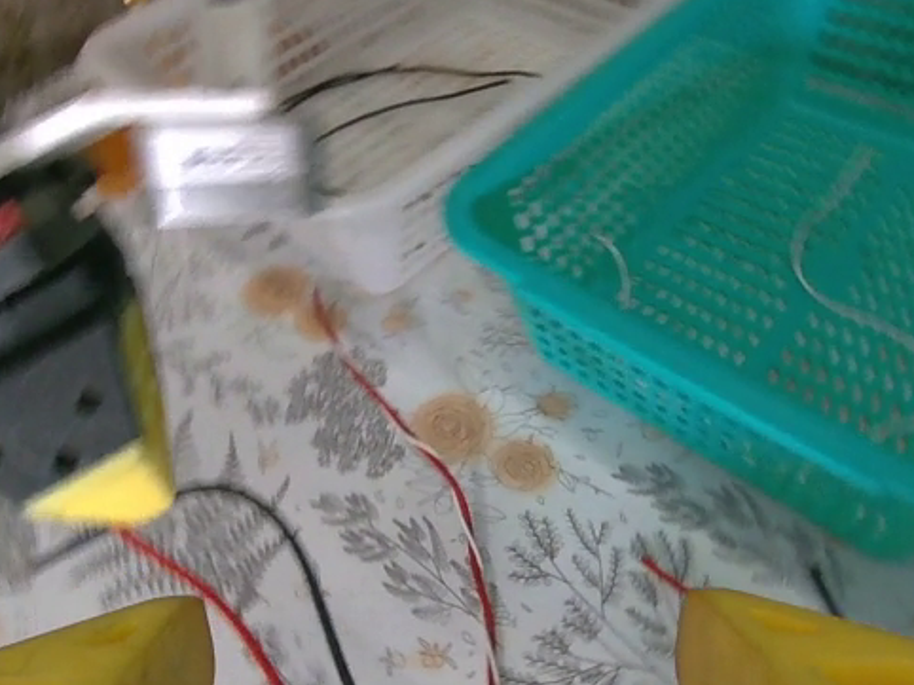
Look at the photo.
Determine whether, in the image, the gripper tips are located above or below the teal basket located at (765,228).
below
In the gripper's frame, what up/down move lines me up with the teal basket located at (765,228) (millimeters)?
down: 49 mm
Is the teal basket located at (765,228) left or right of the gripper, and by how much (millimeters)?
right: 195 mm
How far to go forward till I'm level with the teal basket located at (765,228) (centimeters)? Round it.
35 cm
